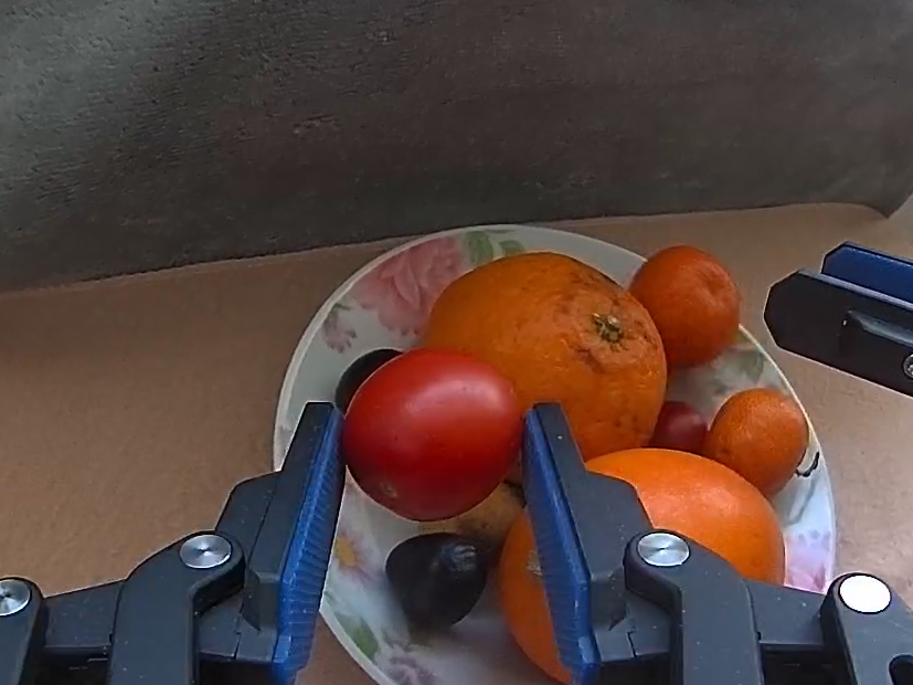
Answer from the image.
The direction from the dark plum to the red tomato at column 434, row 431 in the image: down or up?
Up.
Would the red tomato at column 434, row 431 turn out too wide for fingers spreading to 0.7in? (Y/N)
Y.
